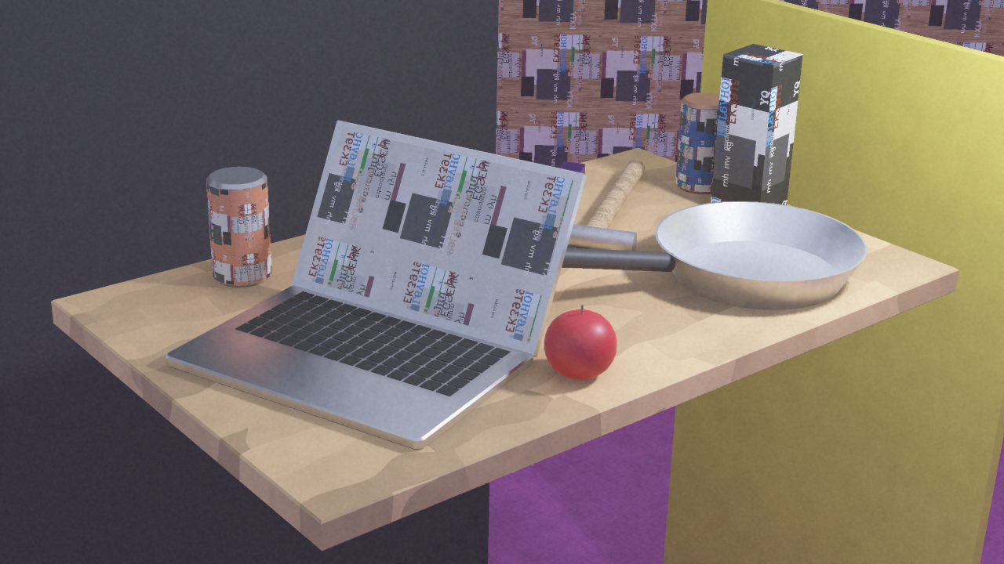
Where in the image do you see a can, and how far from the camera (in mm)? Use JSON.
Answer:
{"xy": [239, 226], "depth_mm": 1583}

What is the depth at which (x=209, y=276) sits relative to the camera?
1642mm

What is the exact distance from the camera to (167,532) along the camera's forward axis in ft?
7.24

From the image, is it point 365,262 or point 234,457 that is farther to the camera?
point 365,262

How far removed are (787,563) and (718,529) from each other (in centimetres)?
14.6

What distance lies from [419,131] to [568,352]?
933 millimetres

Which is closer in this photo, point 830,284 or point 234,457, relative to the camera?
point 234,457

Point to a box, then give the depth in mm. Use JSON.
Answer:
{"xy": [756, 124], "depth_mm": 1784}

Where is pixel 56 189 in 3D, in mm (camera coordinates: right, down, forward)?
(-585, -121, 1906)

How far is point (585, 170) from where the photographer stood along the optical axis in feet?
6.54

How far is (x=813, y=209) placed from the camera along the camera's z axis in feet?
6.67

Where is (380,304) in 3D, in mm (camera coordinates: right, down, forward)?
(-129, 24, 1543)

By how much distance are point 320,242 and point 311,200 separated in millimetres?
596

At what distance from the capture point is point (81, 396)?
203.4 cm

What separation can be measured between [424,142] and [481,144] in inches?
31.79

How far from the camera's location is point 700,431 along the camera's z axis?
233.3 centimetres

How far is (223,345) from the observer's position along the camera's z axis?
146.0 centimetres

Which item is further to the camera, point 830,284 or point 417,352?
point 830,284

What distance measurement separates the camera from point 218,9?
196.8 cm
